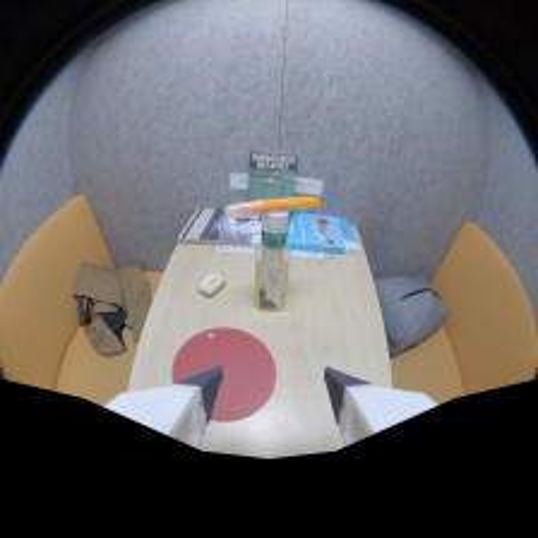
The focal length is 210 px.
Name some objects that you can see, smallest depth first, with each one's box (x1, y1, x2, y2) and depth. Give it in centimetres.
- orange marker: [226, 197, 319, 219], 28.0 cm
- red round mat: [173, 329, 276, 423], 32.1 cm
- clear bottle: [255, 211, 291, 312], 32.8 cm
- green book: [247, 151, 298, 199], 58.0 cm
- gray bag: [375, 276, 449, 355], 58.0 cm
- blue book: [288, 211, 360, 255], 60.4 cm
- magazine: [178, 209, 262, 245], 60.7 cm

